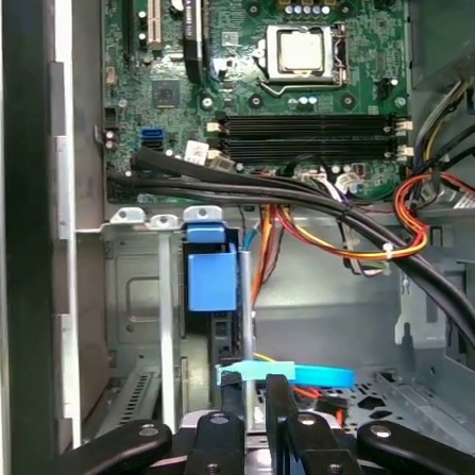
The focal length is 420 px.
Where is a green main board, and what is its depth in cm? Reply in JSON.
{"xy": [376, 44], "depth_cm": 34.3}
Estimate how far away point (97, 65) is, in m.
0.318
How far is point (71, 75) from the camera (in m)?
0.183
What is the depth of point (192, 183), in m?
0.263
